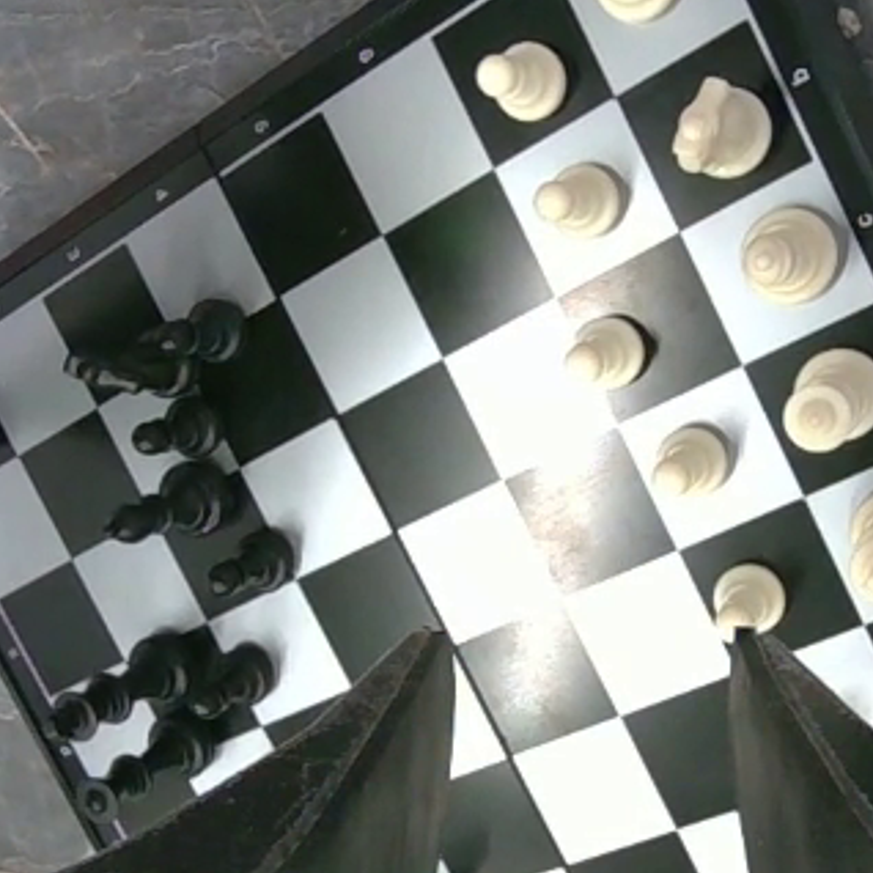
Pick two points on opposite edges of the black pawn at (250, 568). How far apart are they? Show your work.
Actual span ≈ 2.3 cm
Opposite edges: (213, 587), (292, 547)
Apparent span = √((292 − 213)² + (587 − 547)²) = 89 px
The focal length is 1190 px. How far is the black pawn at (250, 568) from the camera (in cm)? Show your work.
Depth = focal length × actual span / apparent span = 1190 × 2.3 / 89 = 30.8 cm
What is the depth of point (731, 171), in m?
0.241
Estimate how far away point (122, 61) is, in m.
0.302
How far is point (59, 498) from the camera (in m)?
0.321
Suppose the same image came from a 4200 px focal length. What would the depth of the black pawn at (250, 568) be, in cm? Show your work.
Depth = focal length × actual span / apparent span = 4200 × 2.3 / 89 = 108.5 cm
